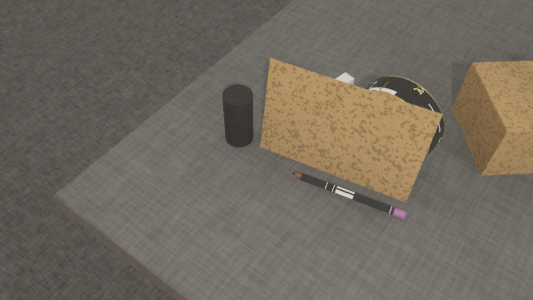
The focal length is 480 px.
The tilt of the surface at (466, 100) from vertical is 0 deg.
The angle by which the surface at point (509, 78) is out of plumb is 90 deg.
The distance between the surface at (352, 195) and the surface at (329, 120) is 0.073 metres.
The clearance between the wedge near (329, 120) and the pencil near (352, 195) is 0.013 metres.
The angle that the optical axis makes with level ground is 51 deg.
